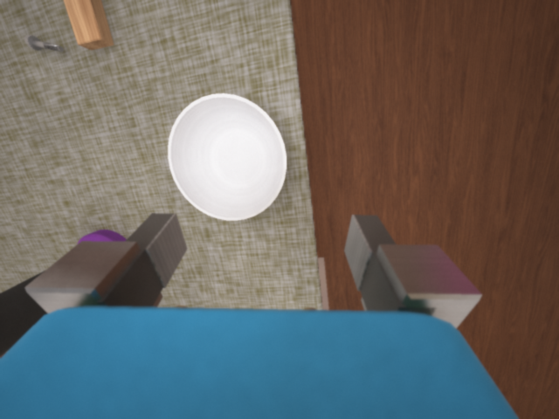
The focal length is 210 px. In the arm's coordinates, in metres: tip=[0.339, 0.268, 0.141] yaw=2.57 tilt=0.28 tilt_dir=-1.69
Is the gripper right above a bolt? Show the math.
Bolt: at (39, 44)
Going straight down, the gripper lands at: (292, 180)
Error right in the image ~ -0.297 m
Error up in the image ~ 0.151 m
Image right, in the arm's axes = (cos(yaw), sin(yaw)) = (cos(2.57), sin(2.57)) = (-0.841, 0.541)
Image up, in the arm's axes = (-sin(yaw), cos(yaw)) = (-0.541, -0.841)
Move = error right * image right + error up * image up = -0.297 * (-0.841, 0.541) + 0.151 * (-0.541, -0.841) = (0.168, -0.288) m
Goal = tip + move = (0.339, 0.268) + (0.168, -0.288) = (0.507, -0.020) m
Length of the move = sqrt(0.168**2 + (-0.288)**2) = 0.333 m
Lined up (within 0.02 m)? 0.333 >= 0.02, so no
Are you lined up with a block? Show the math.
Block: at (89, 24)
Going straight down, the gripper lands at: (292, 180)
Error right in the image ~ -0.219 m
Error up in the image ~ 0.163 m
Image right, in the arm's axes = (cos(yaw), sin(yaw)) = (cos(2.57), sin(2.57)) = (-0.841, 0.541)
Image up, in the arm's axes = (-sin(yaw), cos(yaw)) = (-0.541, -0.841)
Move = error right * image right + error up * image up = -0.219 * (-0.841, 0.541) + 0.163 * (-0.541, -0.841) = (0.096, -0.256) m
Goal = tip + move = (0.339, 0.268) + (0.096, -0.256) = (0.435, 0.012) m
Length of the move = sqrt(0.096**2 + (-0.256)**2) = 0.273 m
Lined up (within 0.02 m)? 0.273 >= 0.02, so no
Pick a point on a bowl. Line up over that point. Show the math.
Bowl: at (227, 156)
Going straight down, the gripper lands at: (292, 180)
Error right in the image ~ -0.080 m
Error up in the image ~ 0.027 m
Image right, in the arm's axes = (cos(yaw), sin(yaw)) = (cos(2.57), sin(2.57)) = (-0.841, 0.541)
Image up, in the arm's axes = (-sin(yaw), cos(yaw)) = (-0.541, -0.841)
Move = error right * image right + error up * image up = -0.080 * (-0.841, 0.541) + 0.027 * (-0.541, -0.841) = (0.053, -0.066) m
Goal = tip + move = (0.339, 0.268) + (0.053, -0.066) = (0.392, 0.202) m
Length of the move = sqrt(0.053**2 + (-0.066)**2) = 0.085 m
Lined up to begin with (within 0.02 m)? 0.085 >= 0.02, so no
